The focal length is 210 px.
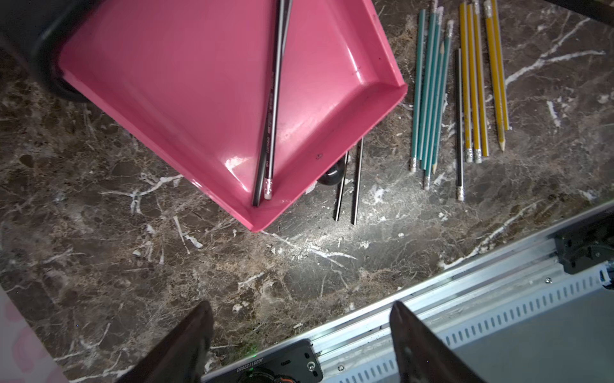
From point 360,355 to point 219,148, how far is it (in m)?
0.372

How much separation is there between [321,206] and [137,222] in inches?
10.23

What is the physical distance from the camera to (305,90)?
0.609 feet

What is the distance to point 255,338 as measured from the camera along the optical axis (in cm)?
34.1

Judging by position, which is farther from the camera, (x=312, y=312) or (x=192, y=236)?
(x=312, y=312)

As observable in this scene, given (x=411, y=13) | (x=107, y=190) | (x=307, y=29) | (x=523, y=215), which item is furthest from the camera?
(x=523, y=215)

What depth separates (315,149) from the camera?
20.0cm

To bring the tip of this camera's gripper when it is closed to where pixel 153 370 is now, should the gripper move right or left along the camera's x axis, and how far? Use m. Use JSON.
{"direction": "left", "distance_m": 0.040}

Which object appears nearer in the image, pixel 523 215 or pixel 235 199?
pixel 235 199

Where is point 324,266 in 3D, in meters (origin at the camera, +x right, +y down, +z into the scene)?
(0.037, 0.106, 0.325)

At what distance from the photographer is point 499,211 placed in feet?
1.060

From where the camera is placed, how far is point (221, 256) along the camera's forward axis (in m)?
0.316

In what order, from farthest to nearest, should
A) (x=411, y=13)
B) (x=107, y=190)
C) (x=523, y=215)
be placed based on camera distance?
(x=523, y=215) > (x=107, y=190) > (x=411, y=13)

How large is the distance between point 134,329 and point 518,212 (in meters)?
0.607

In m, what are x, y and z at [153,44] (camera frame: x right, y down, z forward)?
(-0.099, -0.093, 0.145)

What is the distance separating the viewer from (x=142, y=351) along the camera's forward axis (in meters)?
0.337

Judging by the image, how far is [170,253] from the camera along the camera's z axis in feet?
1.022

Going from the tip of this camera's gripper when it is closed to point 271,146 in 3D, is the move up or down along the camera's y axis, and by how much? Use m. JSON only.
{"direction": "up", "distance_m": 0.087}

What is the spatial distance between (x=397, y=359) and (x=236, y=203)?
0.496 feet

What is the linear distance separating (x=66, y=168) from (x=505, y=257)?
64.7 centimetres

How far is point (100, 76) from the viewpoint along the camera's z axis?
0.136m

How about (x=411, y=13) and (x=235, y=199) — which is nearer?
(x=235, y=199)

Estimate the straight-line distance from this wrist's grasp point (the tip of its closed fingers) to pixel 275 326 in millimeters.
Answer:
288

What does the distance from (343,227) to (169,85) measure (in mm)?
256

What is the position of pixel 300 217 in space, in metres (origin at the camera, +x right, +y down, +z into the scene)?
(0.001, 0.035, 0.311)

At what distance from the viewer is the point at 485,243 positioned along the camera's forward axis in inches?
13.04

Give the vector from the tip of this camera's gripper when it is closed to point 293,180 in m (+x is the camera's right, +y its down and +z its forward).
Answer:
(-0.006, -0.060, 0.099)
